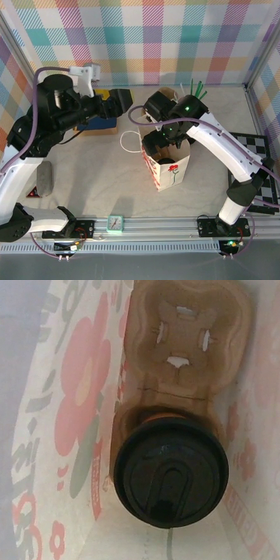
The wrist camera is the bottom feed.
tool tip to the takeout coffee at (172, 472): 15 cm.
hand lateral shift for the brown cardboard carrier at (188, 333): Right 4 cm.
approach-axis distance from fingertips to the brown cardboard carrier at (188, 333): 26 cm.
